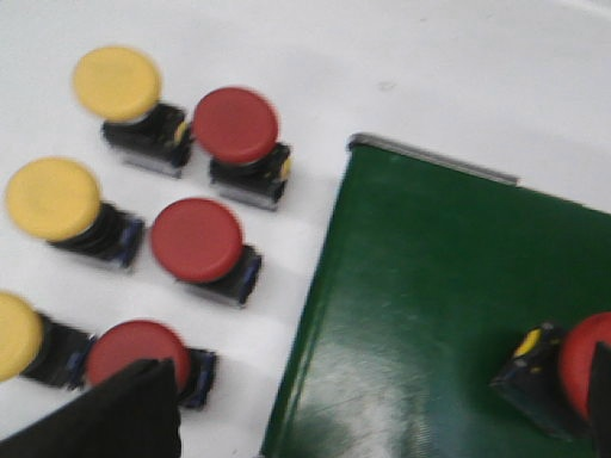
**Question:** If the camera panned left, would the yellow button at [117, 82]'s distance from the centre of the view grow?
**Answer:** No

**Question:** After swapping the positions of the yellow button at [117, 82] and the red button at [234, 119] in an editor, which side of the yellow button at [117, 82] is the red button at [234, 119] on, right or left?
**Answer:** Left

